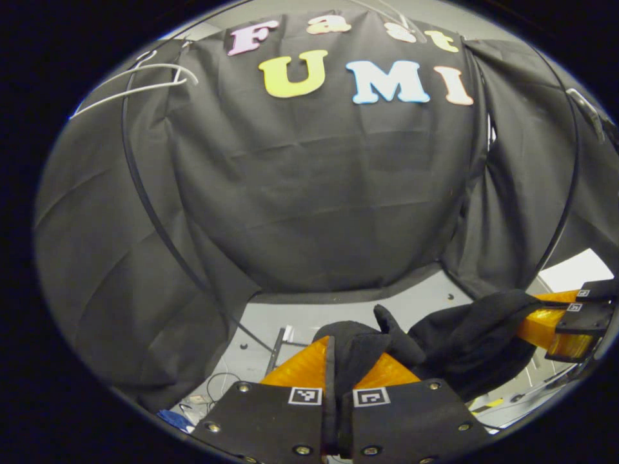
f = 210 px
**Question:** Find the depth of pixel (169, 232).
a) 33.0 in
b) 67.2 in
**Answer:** a

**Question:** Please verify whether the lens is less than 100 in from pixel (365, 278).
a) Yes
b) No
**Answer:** a

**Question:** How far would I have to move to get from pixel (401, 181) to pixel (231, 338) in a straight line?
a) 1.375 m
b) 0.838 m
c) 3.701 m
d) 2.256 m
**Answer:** a

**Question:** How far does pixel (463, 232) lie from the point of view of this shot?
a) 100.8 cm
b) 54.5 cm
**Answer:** a

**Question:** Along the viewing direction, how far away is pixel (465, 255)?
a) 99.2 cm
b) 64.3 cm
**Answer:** a

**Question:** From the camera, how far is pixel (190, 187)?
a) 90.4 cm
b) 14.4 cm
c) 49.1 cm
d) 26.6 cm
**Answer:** a

